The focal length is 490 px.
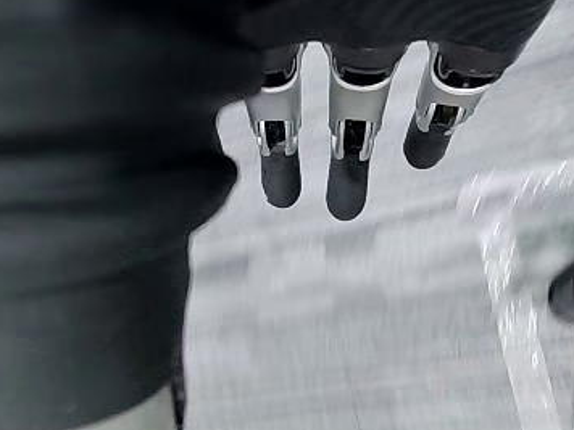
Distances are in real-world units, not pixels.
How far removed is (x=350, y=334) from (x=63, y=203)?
1.824ft

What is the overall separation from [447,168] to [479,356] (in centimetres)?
21.3

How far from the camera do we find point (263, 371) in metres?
0.617

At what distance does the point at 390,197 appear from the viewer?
1.862 ft

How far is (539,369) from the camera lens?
50.0 centimetres

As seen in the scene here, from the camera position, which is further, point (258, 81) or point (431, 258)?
point (431, 258)

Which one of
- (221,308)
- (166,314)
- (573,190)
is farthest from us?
(221,308)

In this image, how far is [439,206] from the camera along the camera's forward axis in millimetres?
547

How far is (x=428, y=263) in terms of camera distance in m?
0.549

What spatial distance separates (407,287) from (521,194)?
0.530 ft

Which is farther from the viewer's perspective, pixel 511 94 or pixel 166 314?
pixel 511 94

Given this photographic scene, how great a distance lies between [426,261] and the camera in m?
0.549

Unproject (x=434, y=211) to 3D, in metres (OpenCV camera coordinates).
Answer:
(0.169, -0.004, 0.548)

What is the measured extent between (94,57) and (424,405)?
576 millimetres

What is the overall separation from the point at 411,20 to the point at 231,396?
2.050ft

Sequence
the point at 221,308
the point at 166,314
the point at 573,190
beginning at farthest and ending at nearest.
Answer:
the point at 221,308 > the point at 573,190 > the point at 166,314

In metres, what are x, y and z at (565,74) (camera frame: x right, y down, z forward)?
(0.293, -0.148, 0.503)

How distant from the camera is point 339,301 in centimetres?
58.5

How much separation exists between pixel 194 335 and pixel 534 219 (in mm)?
447

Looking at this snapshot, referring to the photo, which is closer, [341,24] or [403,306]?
[341,24]

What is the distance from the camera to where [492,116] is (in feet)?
1.735

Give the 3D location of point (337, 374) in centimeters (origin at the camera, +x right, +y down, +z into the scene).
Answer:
(6.2, 19.3, 58.1)

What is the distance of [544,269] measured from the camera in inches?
19.76
